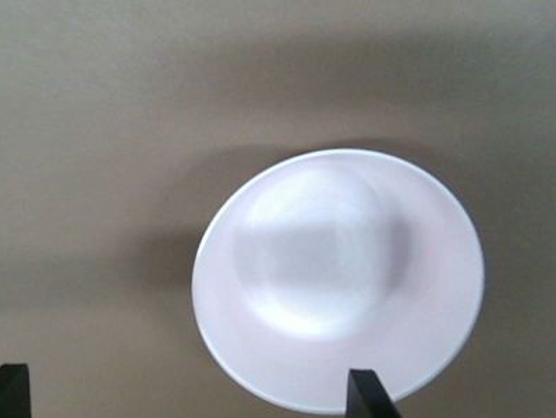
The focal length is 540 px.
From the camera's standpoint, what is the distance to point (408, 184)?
251mm

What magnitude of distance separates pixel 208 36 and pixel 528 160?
0.158 m

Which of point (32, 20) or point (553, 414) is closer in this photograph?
point (32, 20)

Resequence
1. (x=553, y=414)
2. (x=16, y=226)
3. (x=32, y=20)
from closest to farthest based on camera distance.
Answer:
(x=32, y=20), (x=16, y=226), (x=553, y=414)

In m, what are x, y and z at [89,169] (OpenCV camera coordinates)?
(-0.088, -0.019, 0.246)

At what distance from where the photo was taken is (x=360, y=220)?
0.261 metres

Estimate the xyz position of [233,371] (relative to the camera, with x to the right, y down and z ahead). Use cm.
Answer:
(-1.9, 6.7, 22.4)

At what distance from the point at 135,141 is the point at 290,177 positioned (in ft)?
0.241

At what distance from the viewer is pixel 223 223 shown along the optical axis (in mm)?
251

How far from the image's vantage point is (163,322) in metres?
0.271

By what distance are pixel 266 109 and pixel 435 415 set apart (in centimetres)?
18.7

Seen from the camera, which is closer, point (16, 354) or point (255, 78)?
point (255, 78)

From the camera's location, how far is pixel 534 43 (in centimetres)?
24.6

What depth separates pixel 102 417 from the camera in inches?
11.20

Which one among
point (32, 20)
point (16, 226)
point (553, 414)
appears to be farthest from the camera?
point (553, 414)

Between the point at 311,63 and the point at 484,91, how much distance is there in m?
0.079

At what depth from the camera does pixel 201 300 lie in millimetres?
232

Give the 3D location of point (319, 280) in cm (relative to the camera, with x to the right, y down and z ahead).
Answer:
(2.0, 3.5, 26.8)

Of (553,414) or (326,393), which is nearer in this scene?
(326,393)

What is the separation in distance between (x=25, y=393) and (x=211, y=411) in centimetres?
15.9

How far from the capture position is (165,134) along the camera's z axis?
0.802ft

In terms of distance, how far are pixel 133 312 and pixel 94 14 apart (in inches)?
5.67

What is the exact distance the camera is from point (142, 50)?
0.233m
